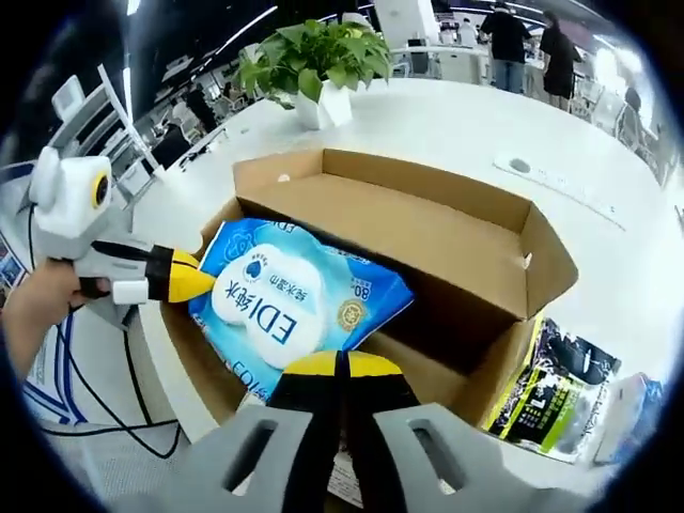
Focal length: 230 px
### For my depth test, please say which of pixel (356,82) and pixel (208,242) is the farther object.
pixel (356,82)

### Give the depth of pixel (311,202) relative to the camera. In inches, please. Leave out the unit.
8.5

### How far from the camera would you say pixel (363,143) is? In inches, please. Leave out the unit.
16.2

### Need the closer of pixel (344,314) and pixel (448,135) to the camera.
pixel (344,314)

### How much distance separates the camera from pixel (228,230)? In inches, please. Leave out the unit.
7.6

### Q: distance between pixel (311,202) and pixel (356,82)? In inches, please. Leave out the unit.
15.8

